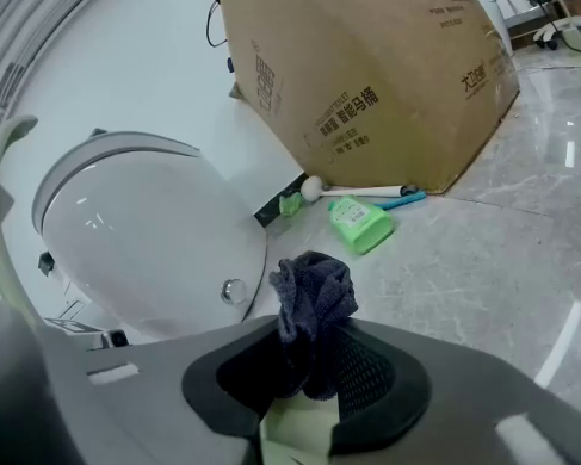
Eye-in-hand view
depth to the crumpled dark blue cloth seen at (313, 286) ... 10.0 cm
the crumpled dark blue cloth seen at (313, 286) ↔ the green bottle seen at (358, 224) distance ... 20.0 cm
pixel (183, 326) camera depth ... 29.1 cm
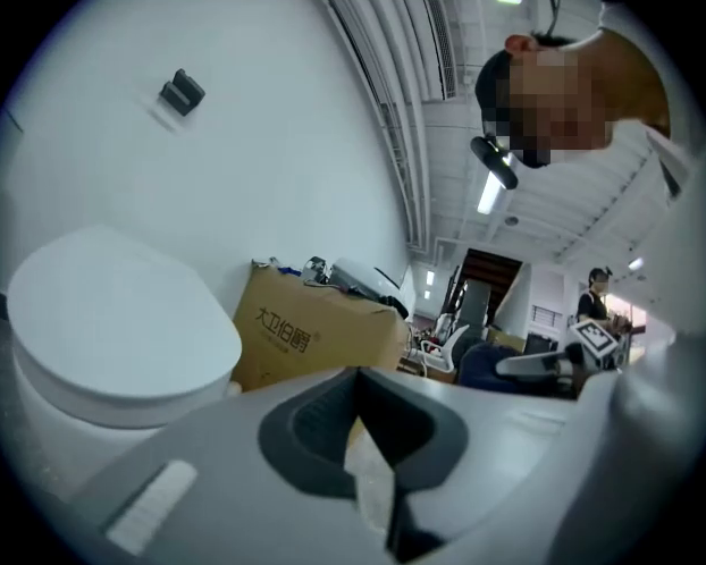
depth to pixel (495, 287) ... 357.8 cm
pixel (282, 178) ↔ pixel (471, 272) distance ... 448.3 cm
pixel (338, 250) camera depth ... 159.1 cm
